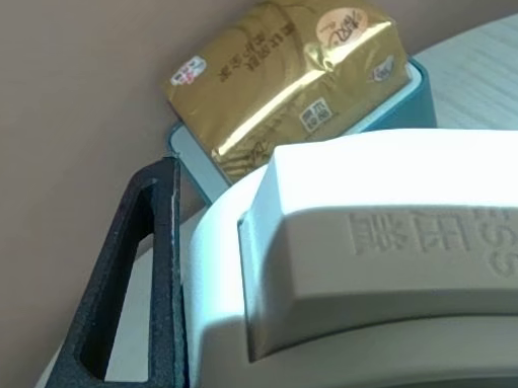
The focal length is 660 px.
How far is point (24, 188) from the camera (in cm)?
50.1
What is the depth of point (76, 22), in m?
0.428
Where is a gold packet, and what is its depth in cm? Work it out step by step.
Position in the image: (289, 70)
Edge pixels: (193, 137), (382, 12)
Size in pixels = sqrt((382 - 193)^2 + (137 - 12)^2) = 227 px
Physical size ≈ 13.7 cm
Depth = focal length * physical size / size in pixels = 660 * 13.7 / 227 = 39.8 cm
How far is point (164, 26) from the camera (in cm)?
46.5
